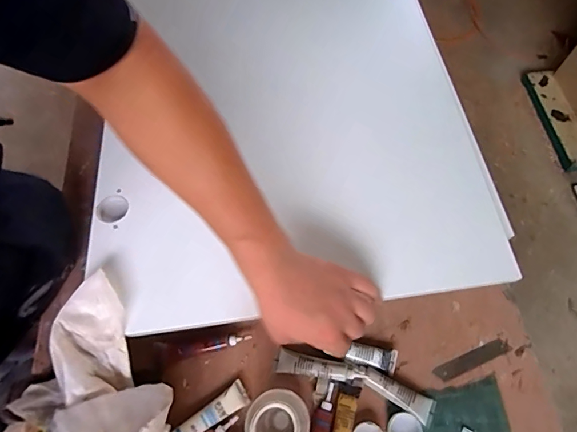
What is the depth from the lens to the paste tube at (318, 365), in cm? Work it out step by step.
Edges: (274, 360), (364, 372)
Physical span parallel to the image plane ≈ 10.4 cm
Apparent span = sqrt((364 - 274)^2 + (372 - 360)^2) = 91 px
Focal length ≈ 400 px
Distance = focal length * physical span / apparent span = 400 * 10.4 / 91 = 45.7 cm
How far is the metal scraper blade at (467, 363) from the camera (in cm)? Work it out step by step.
Edges: (436, 376), (507, 342)
Physical span parallel to the image plane ≈ 9.5 cm
Apparent span = sqrt((507 - 436)^2 + (376 - 342)^2) = 79 px
Distance = focal length * physical span / apparent span = 400 * 9.5 / 79 = 48.1 cm
